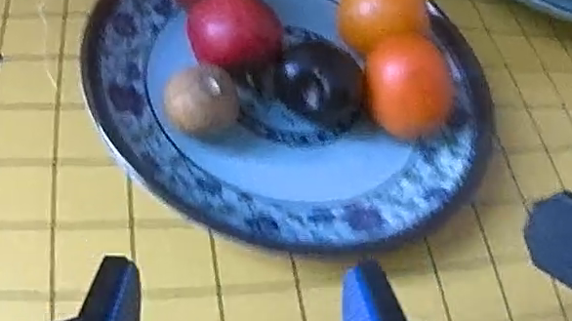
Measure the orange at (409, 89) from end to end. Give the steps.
True span ≈ 3.5 cm
Endpoints: (405, 33), (414, 139)
Apparent span = √((414 − 405)² + (139 − 33)²) = 106 px
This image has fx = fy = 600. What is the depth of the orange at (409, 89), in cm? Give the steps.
Distance = focal length × true span / apparent span = 600 × 3.5 / 106 = 19.8 cm
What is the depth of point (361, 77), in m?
0.194
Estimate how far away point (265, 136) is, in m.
0.197
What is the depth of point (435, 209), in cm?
17.9
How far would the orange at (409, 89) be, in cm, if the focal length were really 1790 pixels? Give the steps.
Distance = focal length × true span / apparent span = 1790 × 3.5 / 106 = 59.1 cm
